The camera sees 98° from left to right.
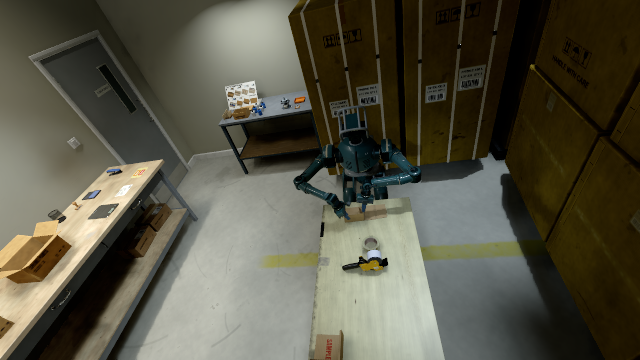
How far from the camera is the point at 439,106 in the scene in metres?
2.647

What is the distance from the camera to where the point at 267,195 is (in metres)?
3.540

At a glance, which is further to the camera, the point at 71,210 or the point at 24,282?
the point at 71,210

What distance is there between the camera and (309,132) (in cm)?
389.0

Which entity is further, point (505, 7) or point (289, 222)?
point (289, 222)

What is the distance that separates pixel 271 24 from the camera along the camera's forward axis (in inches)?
125.40

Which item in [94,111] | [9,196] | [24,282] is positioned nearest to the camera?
[24,282]

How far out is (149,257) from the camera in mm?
2832

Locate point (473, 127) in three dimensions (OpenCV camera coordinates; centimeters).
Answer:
(152.1, -52.0, 276.3)

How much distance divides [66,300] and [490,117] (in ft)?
12.453

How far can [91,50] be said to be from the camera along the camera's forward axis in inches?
120.27

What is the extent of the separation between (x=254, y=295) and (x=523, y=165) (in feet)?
8.701

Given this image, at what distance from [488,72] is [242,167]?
9.985 feet

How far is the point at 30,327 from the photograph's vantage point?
5.650 ft

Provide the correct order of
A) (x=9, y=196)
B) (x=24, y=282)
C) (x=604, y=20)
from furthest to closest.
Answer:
(x=9, y=196) → (x=24, y=282) → (x=604, y=20)

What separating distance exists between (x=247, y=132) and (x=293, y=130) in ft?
2.277

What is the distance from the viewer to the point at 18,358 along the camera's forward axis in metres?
1.694

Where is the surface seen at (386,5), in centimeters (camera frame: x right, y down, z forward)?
(51.0, -133.9, 214.1)

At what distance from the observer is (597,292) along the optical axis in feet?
5.256

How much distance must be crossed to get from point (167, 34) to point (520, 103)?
3.852 metres

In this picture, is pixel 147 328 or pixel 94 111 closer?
pixel 147 328

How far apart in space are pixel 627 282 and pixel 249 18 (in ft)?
12.298

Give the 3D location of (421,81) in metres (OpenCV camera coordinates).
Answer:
(0.911, -0.884, 2.504)
